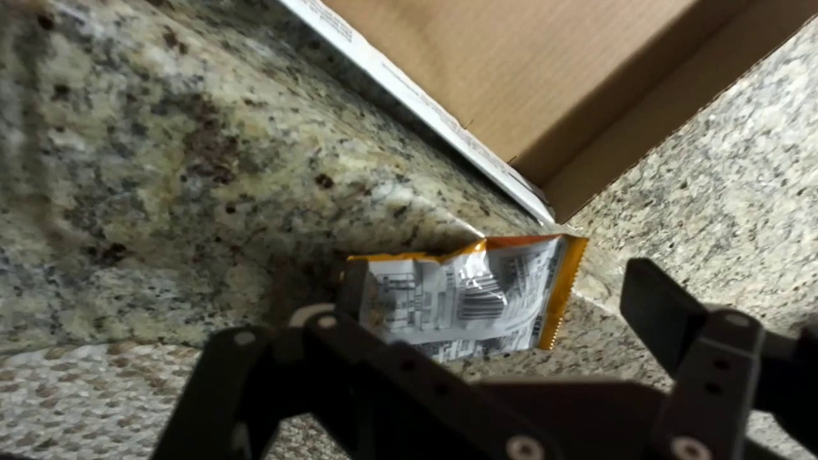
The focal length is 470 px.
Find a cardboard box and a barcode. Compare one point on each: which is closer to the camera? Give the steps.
Cardboard box: pixel (572, 80), depth ~ 30.9 cm
Barcode: pixel (484, 302), depth ~ 20.5 cm
Comparison: 20.5 < 30.9
Closer to the camera: barcode
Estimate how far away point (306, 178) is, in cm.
17.8
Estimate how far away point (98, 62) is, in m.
0.144
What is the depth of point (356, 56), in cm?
24.0
